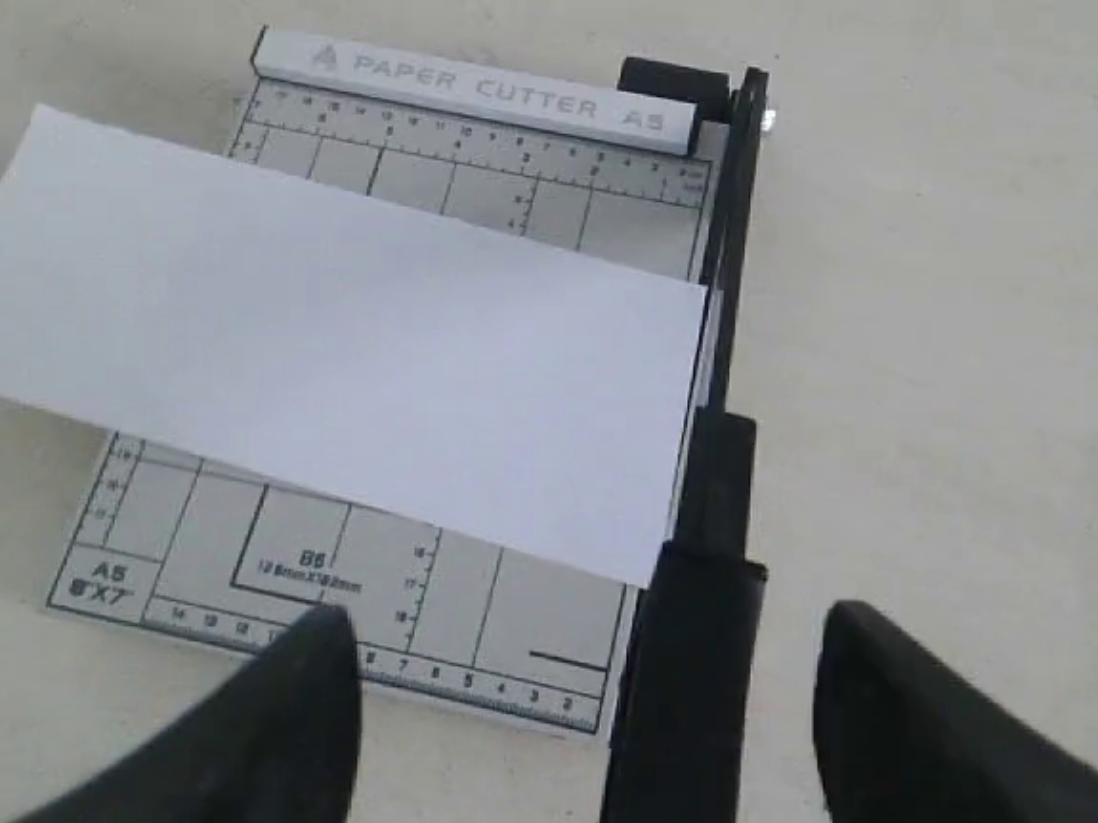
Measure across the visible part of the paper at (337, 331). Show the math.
True size ~ 10.5 cm
Edges: (295, 484), (373, 201)
Size in pixels = sqrt((373 - 295)**2 + (484 - 201)**2) = 294 px
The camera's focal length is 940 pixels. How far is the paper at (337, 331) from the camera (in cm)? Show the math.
Distance = focal length * true size / size in pixels = 940 * 10.5 / 294 = 33.6 cm
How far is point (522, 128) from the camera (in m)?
0.34
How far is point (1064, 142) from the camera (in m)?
0.38
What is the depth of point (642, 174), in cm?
33.6
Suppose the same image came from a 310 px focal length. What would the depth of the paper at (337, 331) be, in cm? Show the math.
Distance = focal length * true size / size in pixels = 310 * 10.5 / 294 = 11.1 cm
